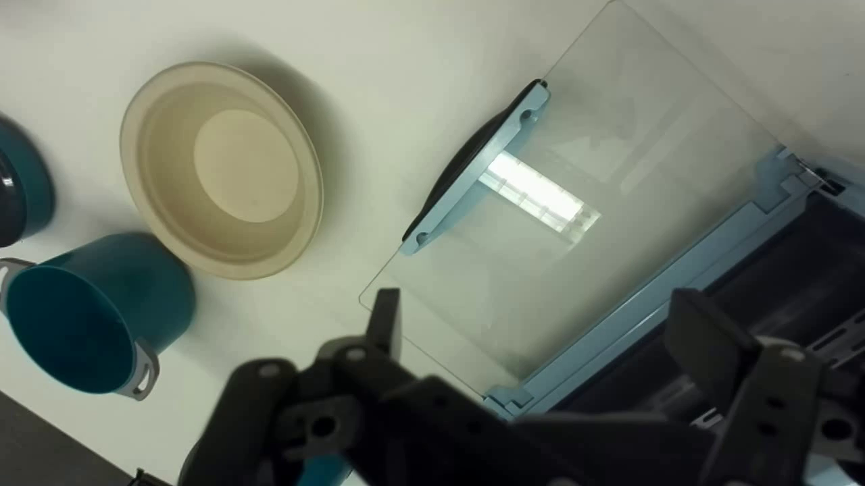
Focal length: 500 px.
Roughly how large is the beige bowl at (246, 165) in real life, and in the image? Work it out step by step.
True size ≈ 15.6 cm
Opposite edges: (170, 68), (273, 273)
Apparent size = sqrt((273 - 170)^2 + (273 - 68)^2) = 229 px
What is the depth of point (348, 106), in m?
0.352
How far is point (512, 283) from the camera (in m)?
0.375
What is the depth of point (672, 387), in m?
0.354
